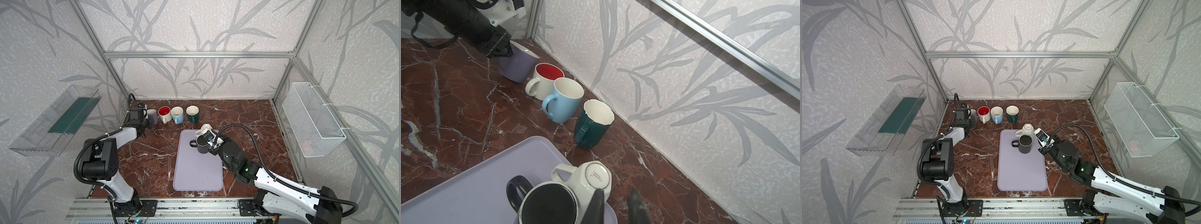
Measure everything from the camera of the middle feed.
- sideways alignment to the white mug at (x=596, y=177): 2.8 cm to the left
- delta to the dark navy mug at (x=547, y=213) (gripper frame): 8.9 cm to the left, 14.5 cm down, 7.9 cm forward
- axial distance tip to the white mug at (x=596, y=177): 14.3 cm
